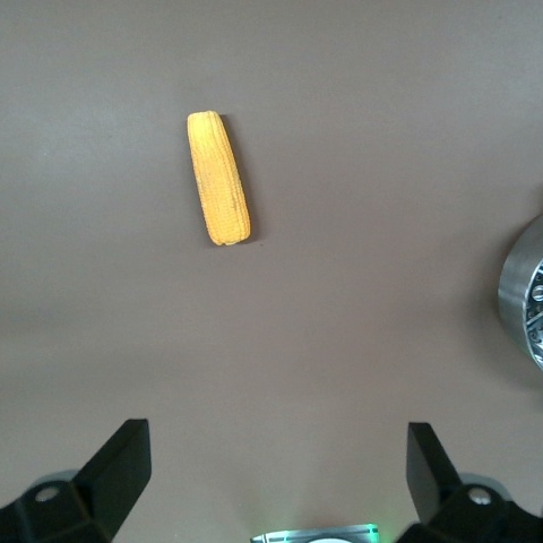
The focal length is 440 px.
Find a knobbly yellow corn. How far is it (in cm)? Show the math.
Location: (222, 197)
Opposite edges: (202, 112), (233, 243)
Span in the image = sqrt((233 - 202)**2 + (243 - 112)**2) = 135 px
Actual span ~ 15.3 cm
Depth = focal length * actual span / span in the image = 440 * 15.3 / 135 = 49.9 cm
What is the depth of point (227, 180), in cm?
50.3
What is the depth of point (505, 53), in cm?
50.0
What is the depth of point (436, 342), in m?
0.59
